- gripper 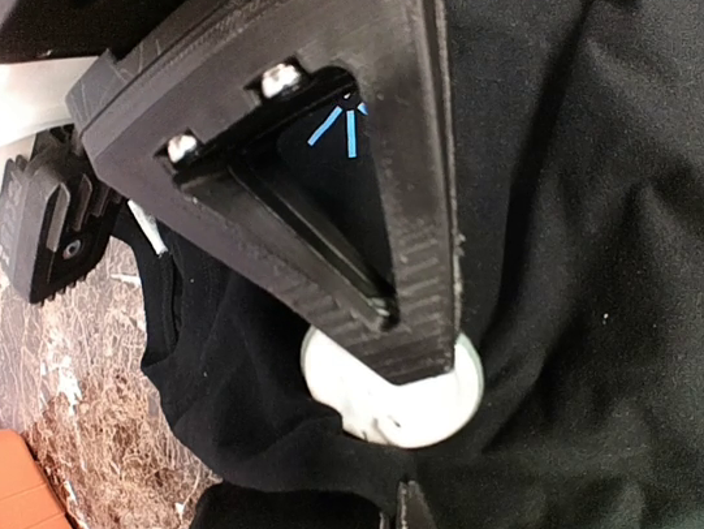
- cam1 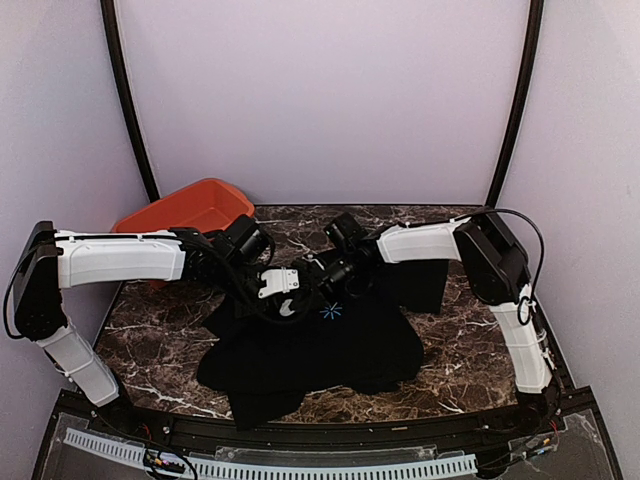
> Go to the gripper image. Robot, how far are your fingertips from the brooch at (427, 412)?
2.2 cm
